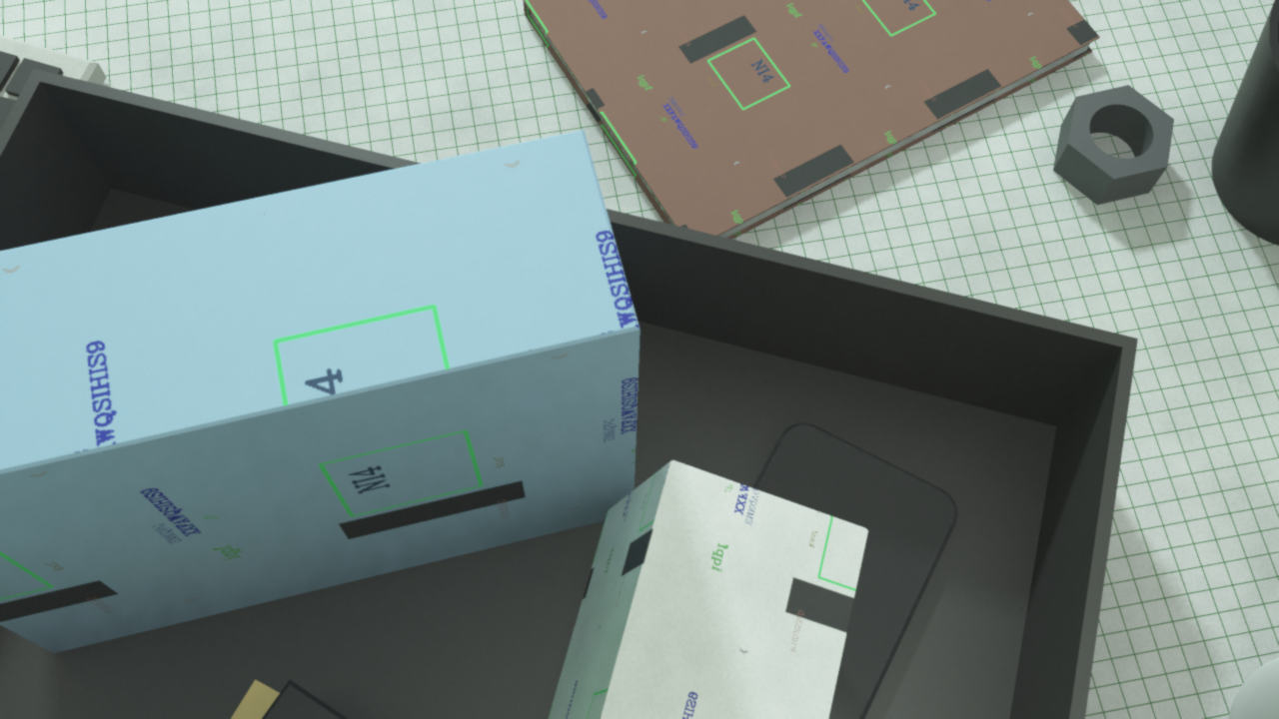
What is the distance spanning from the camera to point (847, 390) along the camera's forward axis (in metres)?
0.509

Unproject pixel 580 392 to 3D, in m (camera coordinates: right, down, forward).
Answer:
(-0.016, 0.009, 0.373)

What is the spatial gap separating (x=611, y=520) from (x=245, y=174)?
18.3 cm

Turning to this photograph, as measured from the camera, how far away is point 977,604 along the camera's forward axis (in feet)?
1.569

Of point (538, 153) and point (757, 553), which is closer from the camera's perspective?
point (538, 153)

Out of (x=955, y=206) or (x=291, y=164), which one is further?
(x=955, y=206)

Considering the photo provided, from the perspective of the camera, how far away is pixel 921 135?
1.821 ft

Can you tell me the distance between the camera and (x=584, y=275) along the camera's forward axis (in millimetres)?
349

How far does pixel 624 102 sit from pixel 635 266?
0.099 meters

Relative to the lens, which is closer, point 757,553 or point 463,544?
point 757,553

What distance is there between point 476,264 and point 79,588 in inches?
6.67

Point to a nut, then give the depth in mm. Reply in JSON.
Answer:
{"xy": [1122, 123], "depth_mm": 550}

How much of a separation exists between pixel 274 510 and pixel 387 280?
89 millimetres

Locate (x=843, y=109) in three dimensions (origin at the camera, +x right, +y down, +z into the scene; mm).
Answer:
(81, -99, 549)

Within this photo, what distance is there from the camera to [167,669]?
1.527 feet

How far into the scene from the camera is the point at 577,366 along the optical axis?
356mm

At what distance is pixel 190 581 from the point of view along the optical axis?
0.434 meters

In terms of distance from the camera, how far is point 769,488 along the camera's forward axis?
48.5 cm
